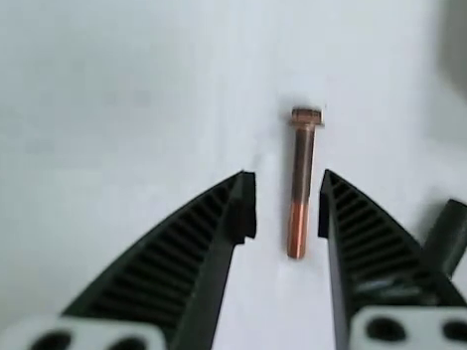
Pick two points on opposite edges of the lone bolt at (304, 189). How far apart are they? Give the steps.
True size ≈ 7.5 cm
Opposite edges: (303, 257), (307, 108)
Apparent size = √((307 - 303)² + (257 - 108)²) = 149 px
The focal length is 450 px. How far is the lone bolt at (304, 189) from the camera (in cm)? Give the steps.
Depth = focal length × true size / apparent size = 450 × 7.5 / 149 = 22.7 cm
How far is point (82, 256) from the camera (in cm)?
23.1
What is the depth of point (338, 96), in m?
0.241
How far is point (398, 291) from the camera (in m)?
0.086
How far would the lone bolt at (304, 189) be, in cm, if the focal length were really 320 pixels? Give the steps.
Depth = focal length × true size / apparent size = 320 × 7.5 / 149 = 16.1 cm
